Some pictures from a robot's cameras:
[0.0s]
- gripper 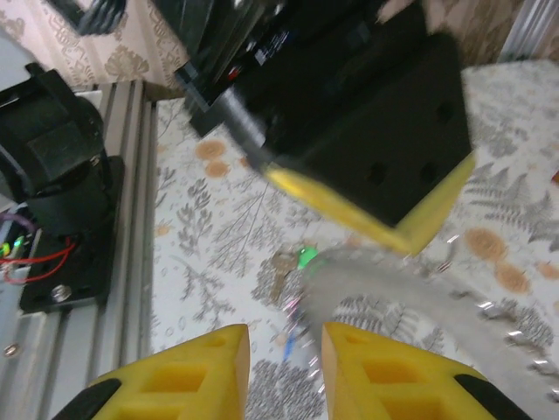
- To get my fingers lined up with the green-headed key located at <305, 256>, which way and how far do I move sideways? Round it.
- 0.02 m right.
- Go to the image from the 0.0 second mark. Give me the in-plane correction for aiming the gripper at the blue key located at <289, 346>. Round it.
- 0.01 m right, 0.14 m down.
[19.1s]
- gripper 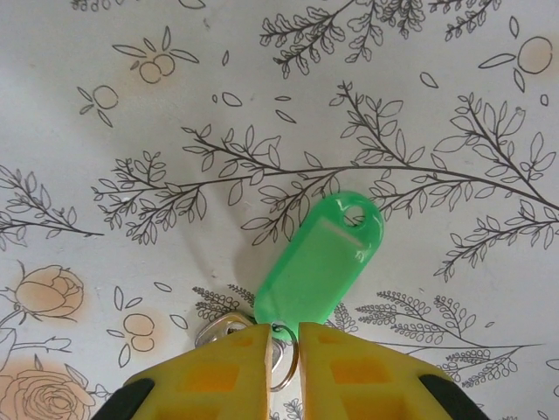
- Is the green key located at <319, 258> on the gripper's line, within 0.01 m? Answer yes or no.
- No.
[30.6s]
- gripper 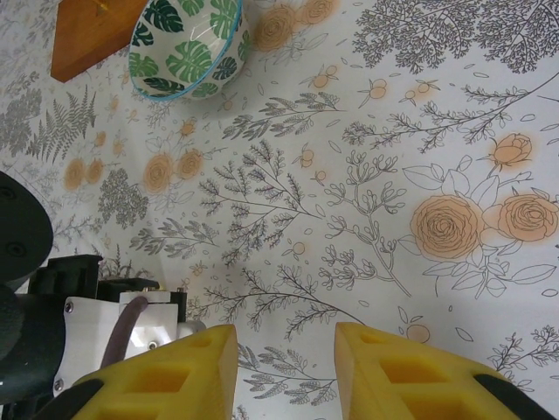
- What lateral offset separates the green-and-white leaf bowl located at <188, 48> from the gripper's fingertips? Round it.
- 0.09 m left.
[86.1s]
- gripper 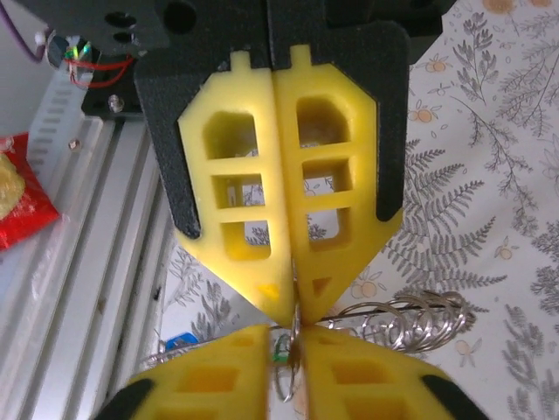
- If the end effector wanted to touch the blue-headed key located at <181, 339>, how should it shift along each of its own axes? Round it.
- 0.07 m left, 0.10 m down, 0.10 m forward.
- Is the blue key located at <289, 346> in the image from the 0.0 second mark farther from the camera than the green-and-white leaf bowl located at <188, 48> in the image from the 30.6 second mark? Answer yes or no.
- No.
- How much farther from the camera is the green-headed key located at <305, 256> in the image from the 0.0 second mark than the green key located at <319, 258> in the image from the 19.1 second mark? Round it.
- 0.23 m.
